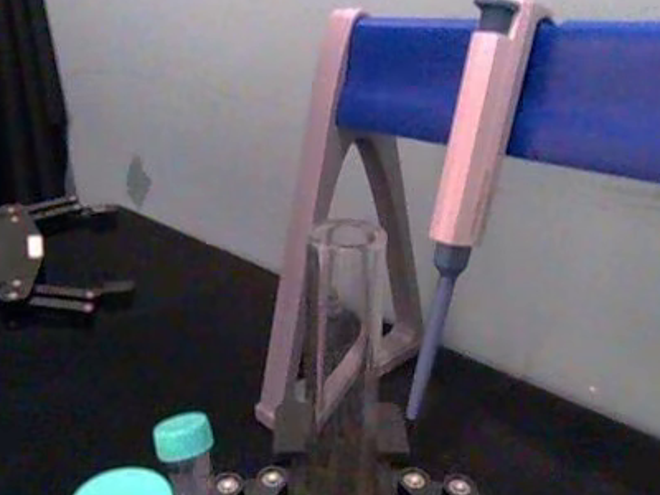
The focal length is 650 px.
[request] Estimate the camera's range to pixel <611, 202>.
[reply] ~42.0 centimetres
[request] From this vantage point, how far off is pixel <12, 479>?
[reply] ~39.8 centimetres
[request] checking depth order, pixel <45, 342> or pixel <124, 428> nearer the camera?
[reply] pixel <124, 428>
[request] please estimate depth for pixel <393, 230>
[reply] ~48.6 centimetres
